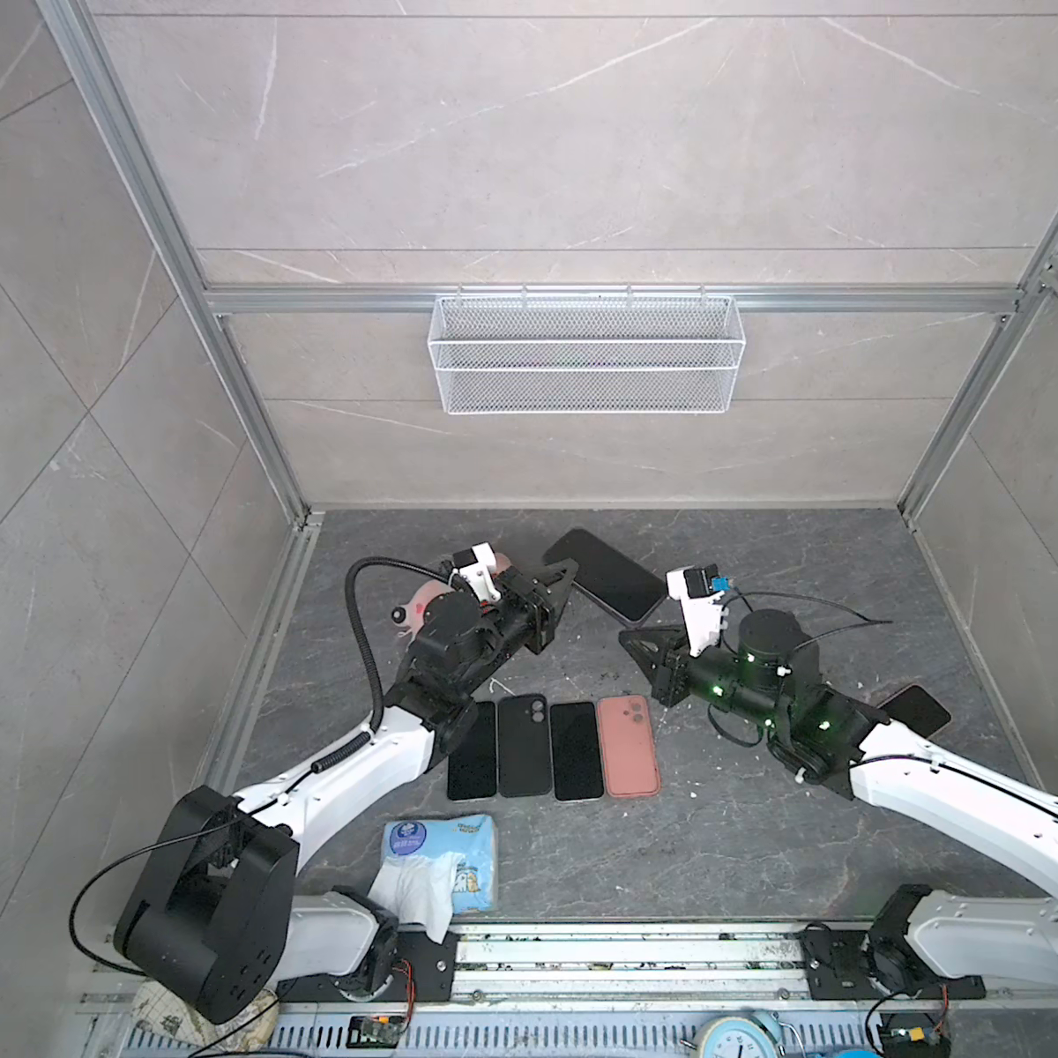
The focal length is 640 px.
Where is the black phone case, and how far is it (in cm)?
(524, 721), 95.1 cm
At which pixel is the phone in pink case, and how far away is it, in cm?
(576, 762), 91.2 cm
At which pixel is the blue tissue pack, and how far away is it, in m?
(473, 837), 0.794 m
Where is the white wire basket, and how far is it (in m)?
(520, 353), 0.918 m
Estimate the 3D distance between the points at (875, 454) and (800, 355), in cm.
28.3
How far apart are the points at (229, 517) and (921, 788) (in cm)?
101.0
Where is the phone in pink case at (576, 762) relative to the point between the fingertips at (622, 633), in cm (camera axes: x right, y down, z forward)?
-5.5, 20.0, 16.0
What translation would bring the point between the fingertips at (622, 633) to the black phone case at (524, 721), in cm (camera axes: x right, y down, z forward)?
-13.2, 15.3, 19.9
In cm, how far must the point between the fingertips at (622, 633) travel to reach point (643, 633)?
4.0
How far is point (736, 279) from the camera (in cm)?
94.0
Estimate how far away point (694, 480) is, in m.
1.24
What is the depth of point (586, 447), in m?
1.18
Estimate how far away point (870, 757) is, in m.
0.55
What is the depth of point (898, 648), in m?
1.04
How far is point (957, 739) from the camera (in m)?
0.94
